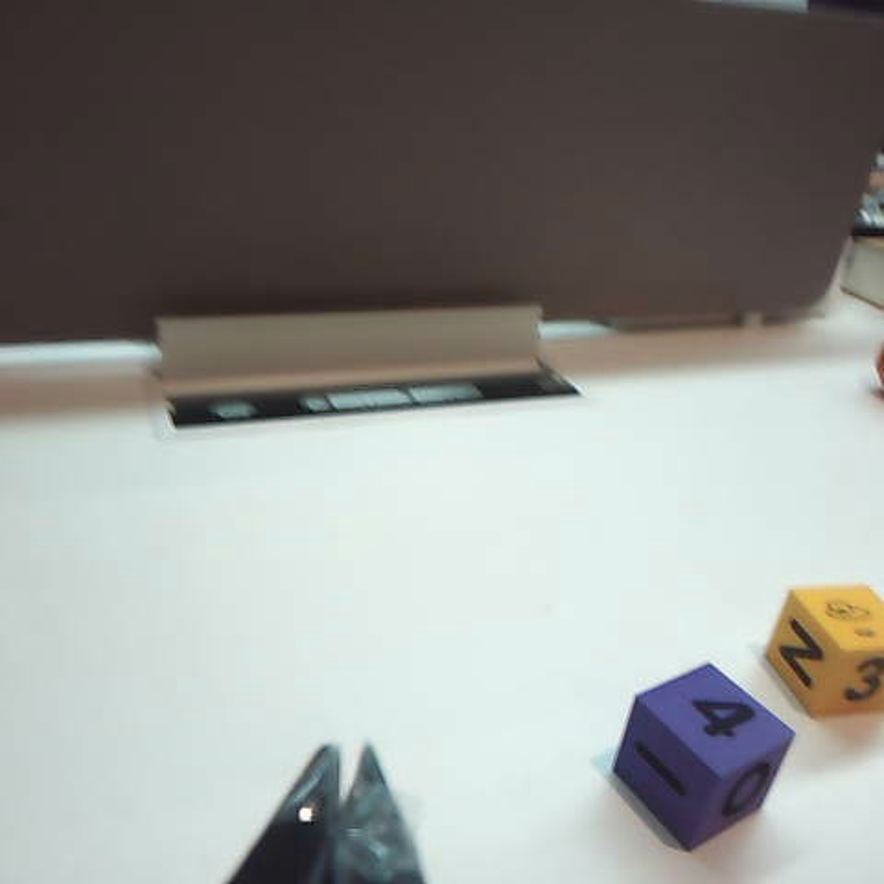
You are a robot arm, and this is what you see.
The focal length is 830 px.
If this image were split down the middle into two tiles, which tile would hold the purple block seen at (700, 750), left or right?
right
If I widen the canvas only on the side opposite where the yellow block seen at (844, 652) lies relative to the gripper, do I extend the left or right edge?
left
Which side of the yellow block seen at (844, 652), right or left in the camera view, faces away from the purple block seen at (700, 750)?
right
